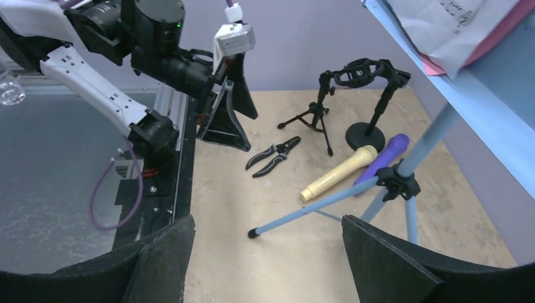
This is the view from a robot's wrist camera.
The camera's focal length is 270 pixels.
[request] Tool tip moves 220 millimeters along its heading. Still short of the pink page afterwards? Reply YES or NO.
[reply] NO
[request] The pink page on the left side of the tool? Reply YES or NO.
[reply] NO
